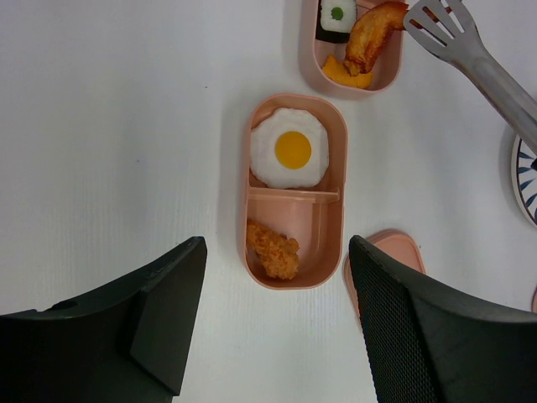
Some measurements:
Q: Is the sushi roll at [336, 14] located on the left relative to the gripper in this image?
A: No
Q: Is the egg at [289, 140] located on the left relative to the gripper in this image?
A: No
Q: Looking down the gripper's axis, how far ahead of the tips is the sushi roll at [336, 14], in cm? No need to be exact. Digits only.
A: 29
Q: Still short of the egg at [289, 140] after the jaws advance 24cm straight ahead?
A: No
